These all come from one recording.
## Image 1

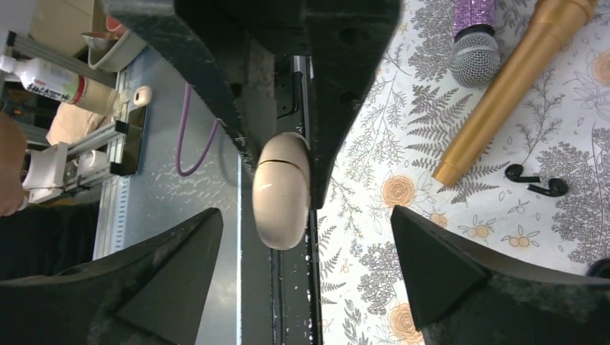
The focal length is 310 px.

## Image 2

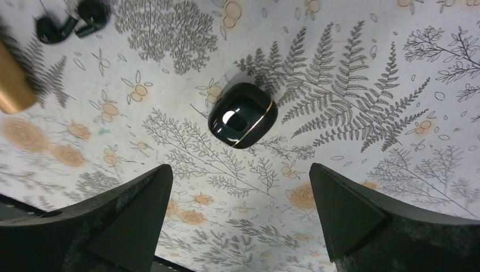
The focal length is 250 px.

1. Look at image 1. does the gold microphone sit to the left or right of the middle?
right
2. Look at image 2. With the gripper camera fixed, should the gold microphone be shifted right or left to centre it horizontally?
right
